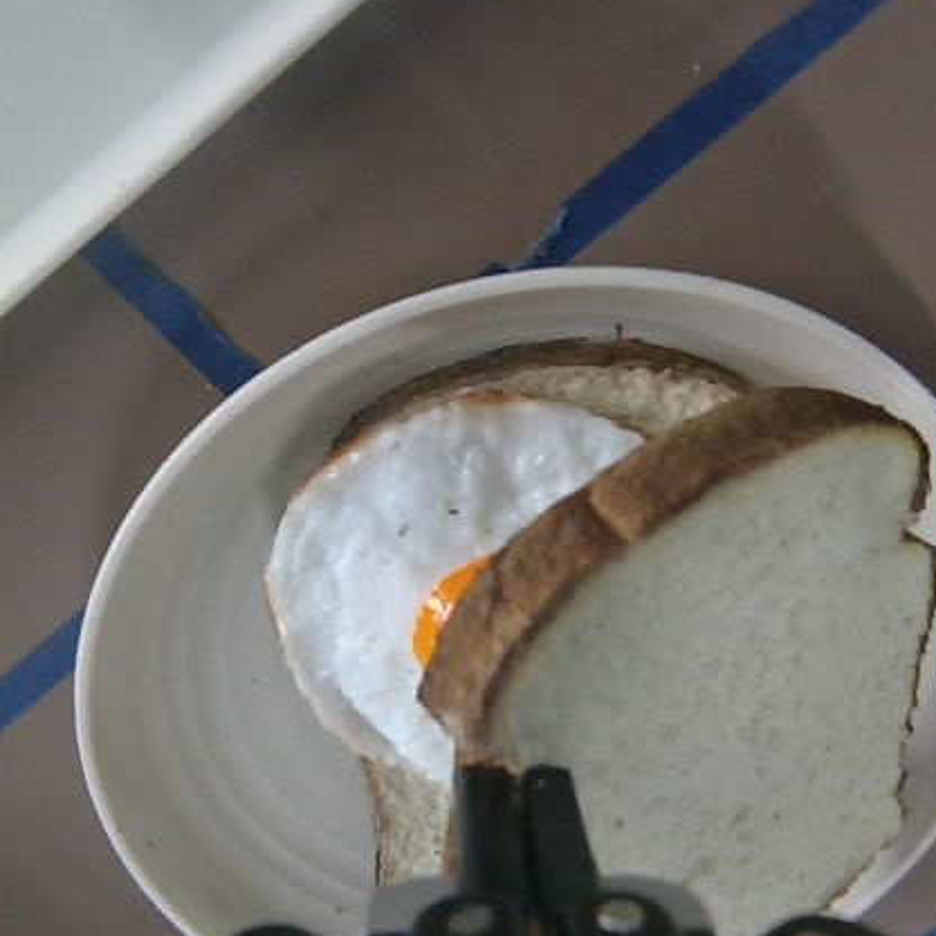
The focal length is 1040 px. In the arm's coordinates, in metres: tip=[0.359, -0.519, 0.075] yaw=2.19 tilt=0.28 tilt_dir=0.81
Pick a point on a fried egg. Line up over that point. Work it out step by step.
Fried egg: pixel (427, 494)
Spot straight below the gripper: (468, 578)
Error right in the picture ≈ -0.010 m
Error up in the picture ≈ 0.034 m
Picture right, in the arm's axes = (cos(yaw), sin(yaw)) = (cos(2.19), sin(2.19)) = (-0.580, 0.814)
Picture up, in the arm's axes = (-sin(yaw), cos(yaw)) = (-0.814, -0.580)
Move = error right · picture right + error up · picture up = -0.010 · (-0.580, 0.814) + 0.034 · (-0.814, -0.580) = (-0.022, -0.028) m
Target = tip + move = (0.359, -0.519) + (-0.022, -0.028) = (0.337, -0.547) m
Distance to move = √((-0.022)² + (-0.028)²) = 0.036 m
Already lined up (within 0.02 m)? 0.036 ≥ 0.02, so no
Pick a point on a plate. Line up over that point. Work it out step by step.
Plate: pixel (234, 813)
Spot straight below the gripper: (468, 578)
Error right in the picture ≈ -0.056 m
Error up in the picture ≈ -0.055 m
Picture right, in the arm's axes = (cos(yaw), sin(yaw)) = (cos(2.19), sin(2.19)) = (-0.580, 0.814)
Picture up, in the arm's axes = (-sin(yaw), cos(yaw)) = (-0.814, -0.580)
Move = error right · picture right + error up · picture up = -0.056 · (-0.580, 0.814) + (-0.055) · (-0.814, -0.580) = (0.077, -0.014) m
Target = tip + move = (0.359, -0.519) + (0.077, -0.014) = (0.436, -0.533) m
Distance to move = √(0.077² + (-0.014)²) = 0.078 m
Already lined up (within 0.02 m)? 0.078 ≥ 0.02, so no
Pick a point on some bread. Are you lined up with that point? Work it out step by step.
Bread: pixel (696, 636)
Spot straight below the gripper: (468, 578)
Error right in the picture ≈ 0.032 m
Error up in the picture ≈ 0.023 m (measured parallel to the ground, though from here the point appears below the landing spot)
Picture right, in the arm's axes = (cos(yaw), sin(yaw)) = (cos(2.19), sin(2.19)) = (-0.580, 0.814)
Picture up, in the arm's axes = (-sin(yaw), cos(yaw)) = (-0.814, -0.580)
Move = error right · picture right + error up · picture up = 0.032 · (-0.580, 0.814) + 0.023 · (-0.814, -0.580) = (-0.037, 0.013) m
Target = tip + move = (0.359, -0.519) + (-0.037, 0.013) = (0.322, -0.506) m
Distance to move = √((-0.037)² + 0.013²) = 0.039 m
Lined up (within 0.02 m)? 0.039 ≥ 0.02, so no
